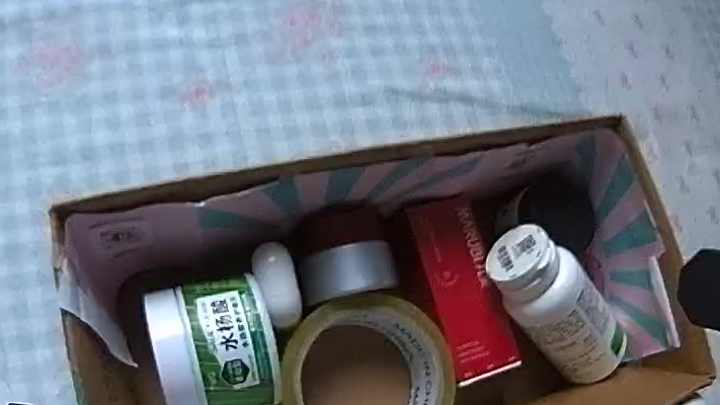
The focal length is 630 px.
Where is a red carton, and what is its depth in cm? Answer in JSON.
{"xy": [461, 289], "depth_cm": 34.7}
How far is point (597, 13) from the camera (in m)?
0.48
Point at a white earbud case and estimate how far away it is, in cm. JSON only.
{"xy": [277, 280], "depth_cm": 31.0}
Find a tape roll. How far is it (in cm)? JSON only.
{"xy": [371, 388], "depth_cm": 35.8}
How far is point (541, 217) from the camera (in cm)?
36.3
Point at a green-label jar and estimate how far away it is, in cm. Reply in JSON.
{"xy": [212, 346], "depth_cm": 27.9}
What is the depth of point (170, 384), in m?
0.28
